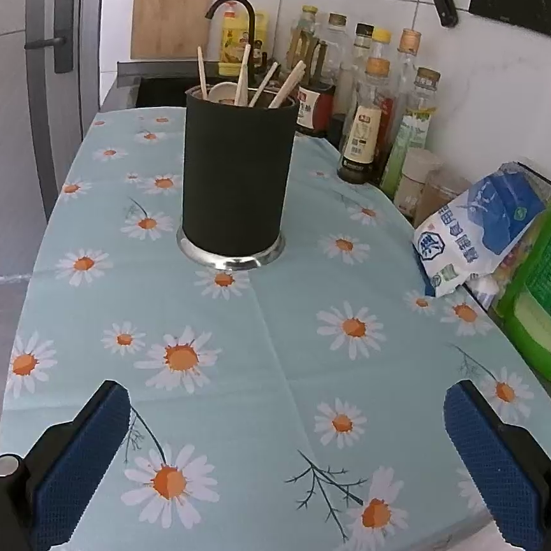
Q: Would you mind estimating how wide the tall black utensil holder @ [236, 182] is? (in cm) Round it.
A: 10 cm
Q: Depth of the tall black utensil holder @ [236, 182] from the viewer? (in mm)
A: 344 mm
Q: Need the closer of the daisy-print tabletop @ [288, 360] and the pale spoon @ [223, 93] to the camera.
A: the daisy-print tabletop
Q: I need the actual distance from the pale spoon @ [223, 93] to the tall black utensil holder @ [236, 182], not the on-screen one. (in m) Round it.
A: 0.11 m
